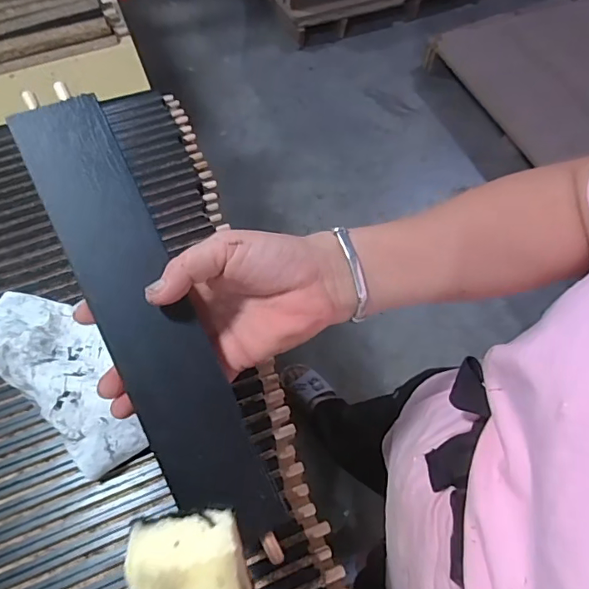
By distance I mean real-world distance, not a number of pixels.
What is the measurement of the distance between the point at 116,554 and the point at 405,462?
23.2 cm

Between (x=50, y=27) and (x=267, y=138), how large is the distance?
1205mm

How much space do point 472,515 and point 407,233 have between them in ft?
0.58

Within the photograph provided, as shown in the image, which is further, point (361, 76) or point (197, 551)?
point (361, 76)

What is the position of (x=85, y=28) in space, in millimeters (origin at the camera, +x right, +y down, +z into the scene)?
(-294, -374, 664)

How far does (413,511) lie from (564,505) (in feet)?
0.54

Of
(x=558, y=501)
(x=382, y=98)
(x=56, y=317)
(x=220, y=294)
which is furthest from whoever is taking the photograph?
(x=382, y=98)

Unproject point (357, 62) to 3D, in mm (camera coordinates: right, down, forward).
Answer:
(261, -977, 2031)

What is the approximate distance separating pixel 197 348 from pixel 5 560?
0.23 meters

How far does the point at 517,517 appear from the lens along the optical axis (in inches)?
11.04

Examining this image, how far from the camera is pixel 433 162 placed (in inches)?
70.98

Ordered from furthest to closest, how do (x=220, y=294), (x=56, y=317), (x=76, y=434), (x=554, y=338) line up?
(x=56, y=317) → (x=76, y=434) → (x=220, y=294) → (x=554, y=338)

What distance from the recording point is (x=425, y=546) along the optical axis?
0.35 meters

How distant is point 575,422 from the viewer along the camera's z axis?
0.23 m

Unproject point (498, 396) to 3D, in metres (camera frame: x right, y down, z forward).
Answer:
(0.126, 0.063, 0.310)

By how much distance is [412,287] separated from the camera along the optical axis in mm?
326

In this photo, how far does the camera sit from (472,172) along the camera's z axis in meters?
1.81

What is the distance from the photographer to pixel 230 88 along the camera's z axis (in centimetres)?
187.1

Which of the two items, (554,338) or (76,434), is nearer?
(554,338)

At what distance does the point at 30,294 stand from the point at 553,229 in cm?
43.8

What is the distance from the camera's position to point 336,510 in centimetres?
122.4

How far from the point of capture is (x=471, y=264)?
335 mm

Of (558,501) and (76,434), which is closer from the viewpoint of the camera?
(558,501)
